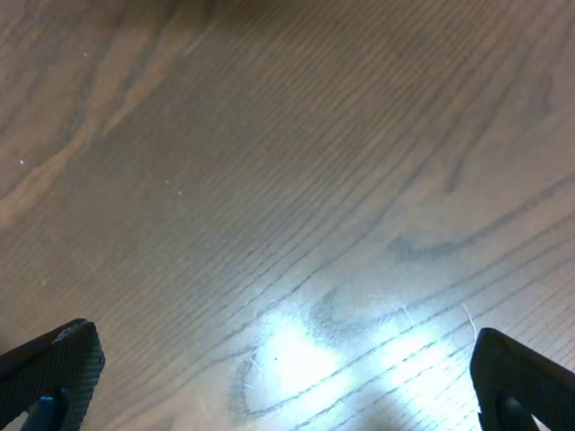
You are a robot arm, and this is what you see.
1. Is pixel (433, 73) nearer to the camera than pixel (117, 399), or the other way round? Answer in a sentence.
Depth-wise, of pixel (117, 399) and pixel (433, 73), the nearer is pixel (433, 73).
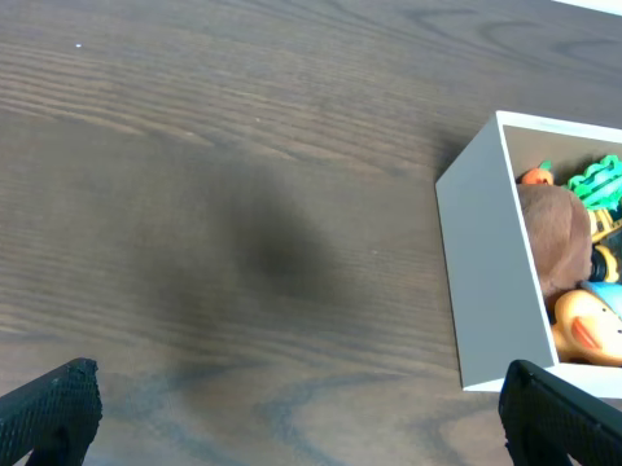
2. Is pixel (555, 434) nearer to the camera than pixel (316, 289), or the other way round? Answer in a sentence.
Depth-wise, of pixel (316, 289) and pixel (555, 434), the nearer is pixel (555, 434).
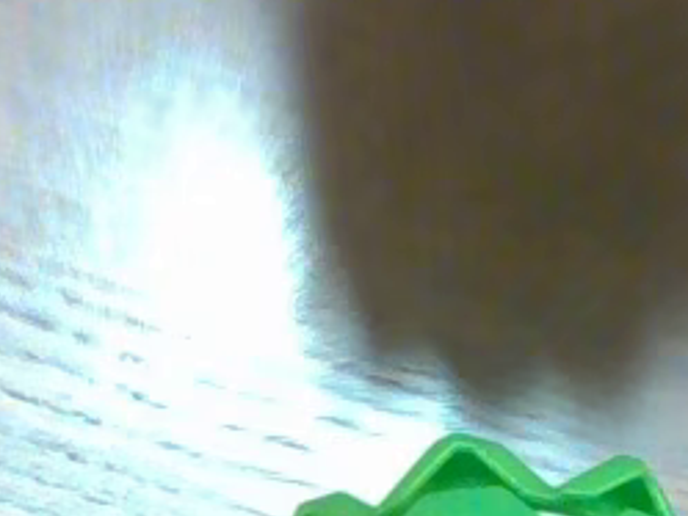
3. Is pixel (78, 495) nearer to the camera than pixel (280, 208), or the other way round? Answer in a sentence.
Depth-wise, of pixel (280, 208) and pixel (78, 495), the nearer is pixel (280, 208).
